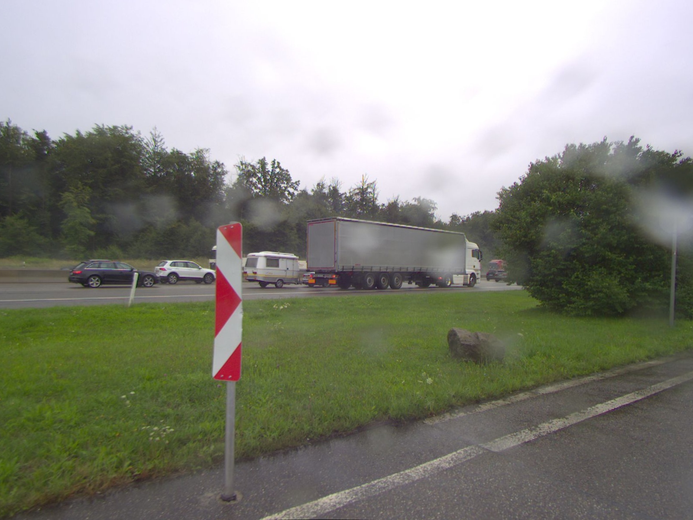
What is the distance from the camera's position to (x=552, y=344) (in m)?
7.02

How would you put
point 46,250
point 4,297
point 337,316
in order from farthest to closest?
point 46,250 → point 4,297 → point 337,316

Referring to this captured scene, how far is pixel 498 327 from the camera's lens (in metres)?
9.11

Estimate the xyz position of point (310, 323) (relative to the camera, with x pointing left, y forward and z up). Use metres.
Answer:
(0.83, 9.64, -1.39)

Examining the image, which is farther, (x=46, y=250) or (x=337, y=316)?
(x=46, y=250)

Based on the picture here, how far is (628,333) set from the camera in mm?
8446

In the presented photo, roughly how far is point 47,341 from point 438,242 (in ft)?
88.2

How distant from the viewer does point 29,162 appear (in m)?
72.2

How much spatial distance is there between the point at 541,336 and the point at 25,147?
312ft

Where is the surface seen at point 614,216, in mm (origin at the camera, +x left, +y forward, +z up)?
(-7231, 11961, 1143)

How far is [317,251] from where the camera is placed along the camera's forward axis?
23.6m

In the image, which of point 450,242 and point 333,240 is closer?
point 333,240

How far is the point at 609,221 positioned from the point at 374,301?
25.3 ft

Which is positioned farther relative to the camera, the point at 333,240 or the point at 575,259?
the point at 333,240

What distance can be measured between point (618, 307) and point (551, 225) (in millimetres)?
2959

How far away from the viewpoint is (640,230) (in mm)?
11954

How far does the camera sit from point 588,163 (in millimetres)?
13483

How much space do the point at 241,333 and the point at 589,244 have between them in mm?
10149

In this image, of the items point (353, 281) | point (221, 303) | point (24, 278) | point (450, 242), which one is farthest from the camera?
point (450, 242)

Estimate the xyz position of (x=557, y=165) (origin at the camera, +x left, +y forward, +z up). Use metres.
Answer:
(-6.37, 13.34, 2.77)

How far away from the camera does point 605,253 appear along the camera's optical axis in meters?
12.0

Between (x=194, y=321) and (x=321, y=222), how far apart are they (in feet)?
44.0

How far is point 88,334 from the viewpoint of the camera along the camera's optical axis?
8385mm
